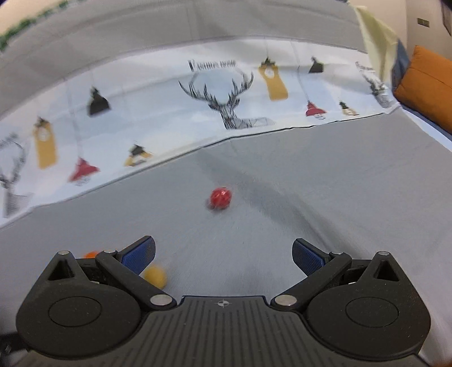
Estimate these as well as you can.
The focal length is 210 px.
**Question:** Scanning this photo from top to bottom, which of the yellow fruit near <155, 277> or the red fruit near <221, 198> do you reach last?
**Answer:** the yellow fruit

**Question:** Suppose the wrist-camera picture is spun 180 degrees. Of the yellow fruit near <155, 277> or the red fruit near <221, 198>, which ends up closer to the image's top?
**Answer:** the yellow fruit

**Question:** Going by the picture, should the yellow fruit near <155, 277> be shifted left or right to make it more off-centre?
**Answer:** left

